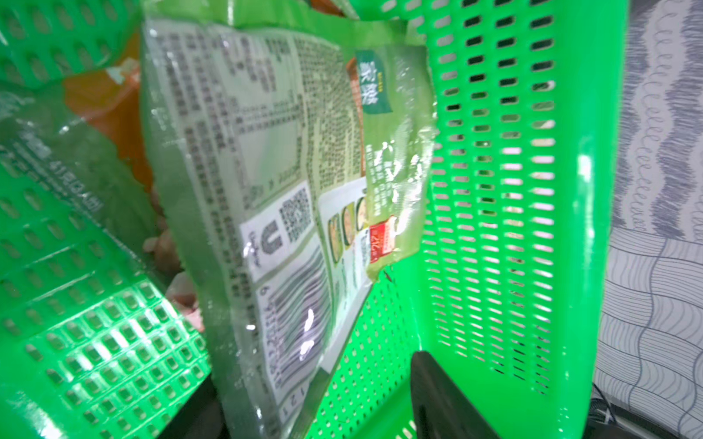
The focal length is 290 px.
What is the depth value of the basket at pixel x=502, y=176 in cm? Digits only.

15

What is the Euclidean distance between the basket at pixel x=502, y=176 and the big packet at pixel x=276, y=202 in cm? Digits only.

12

Estimate the distance from the camera to the packets at pixel x=108, y=122. Give it in cm. Digits only.

8

